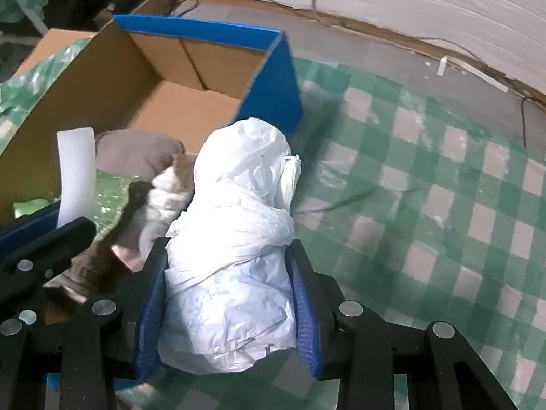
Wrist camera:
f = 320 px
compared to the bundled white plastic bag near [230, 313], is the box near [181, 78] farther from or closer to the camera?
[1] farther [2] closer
1
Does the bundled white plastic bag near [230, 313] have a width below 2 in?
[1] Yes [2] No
1
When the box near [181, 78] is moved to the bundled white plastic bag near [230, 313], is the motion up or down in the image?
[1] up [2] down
2
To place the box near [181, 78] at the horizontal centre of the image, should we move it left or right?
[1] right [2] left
1
